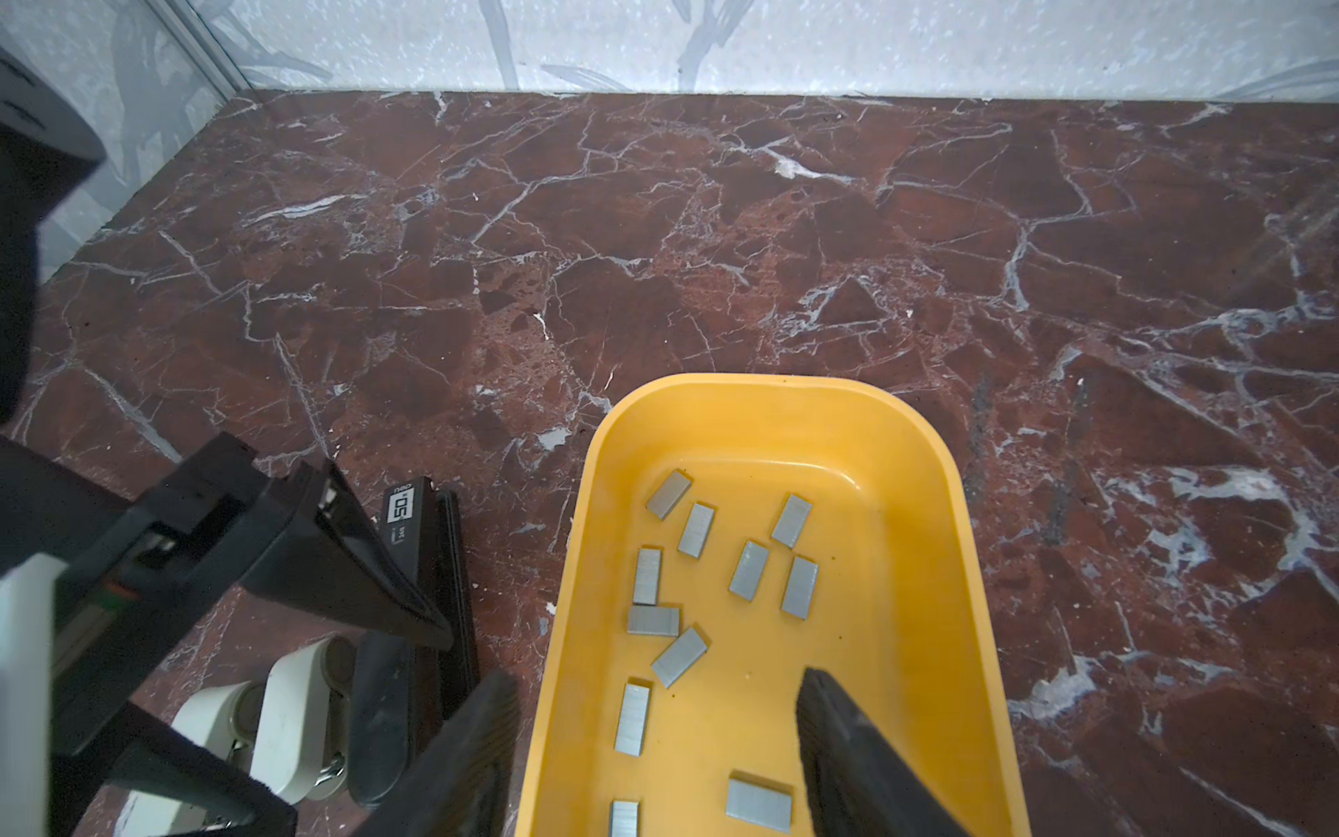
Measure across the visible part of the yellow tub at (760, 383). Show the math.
Real span ≈ 16.4 cm
Opposite edges: (556, 605), (987, 605)
Span in pixels = 987 − 556 = 431 px
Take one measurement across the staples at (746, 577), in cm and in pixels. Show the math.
Real span ≈ 2.7 cm
Opposite edges: (740, 596), (758, 545)
Span in pixels = √((758 − 740)² + (596 − 545)²) = 54 px
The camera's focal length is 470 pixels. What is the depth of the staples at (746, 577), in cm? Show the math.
Depth = focal length × real span ÷ span in pixels = 470 × 2.7 ÷ 54 = 23.5 cm
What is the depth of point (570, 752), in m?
0.193
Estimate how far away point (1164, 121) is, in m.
0.377
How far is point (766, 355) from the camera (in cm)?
32.0
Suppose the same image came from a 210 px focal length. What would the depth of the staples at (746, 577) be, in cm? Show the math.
Depth = focal length × real span ÷ span in pixels = 210 × 2.7 ÷ 54 = 10.5 cm
